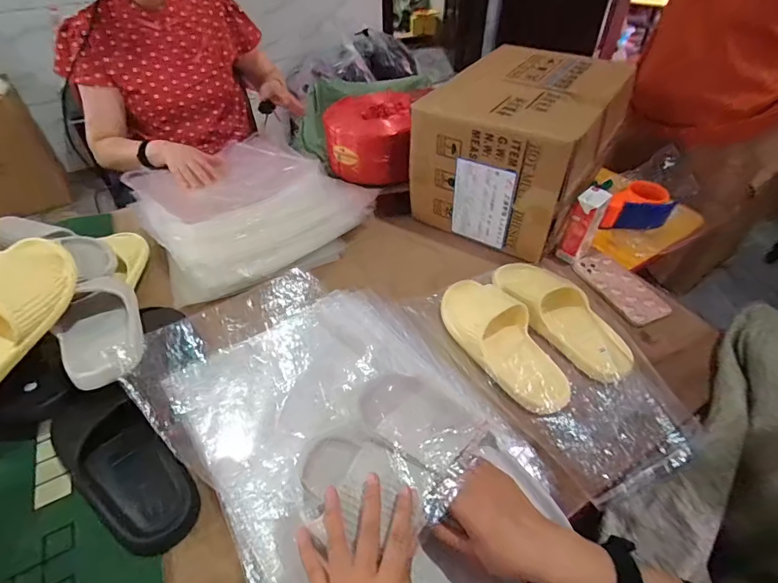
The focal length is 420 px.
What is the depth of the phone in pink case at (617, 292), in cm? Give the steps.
Edge pixels: (586, 254), (658, 320)
Actual size ≈ 16.9 cm
Size in the image = √((658 - 586)² + (320 - 254)²) = 98 px
Depth = focal length × actual size / size in the image = 420 × 16.9 / 98 = 72.4 cm
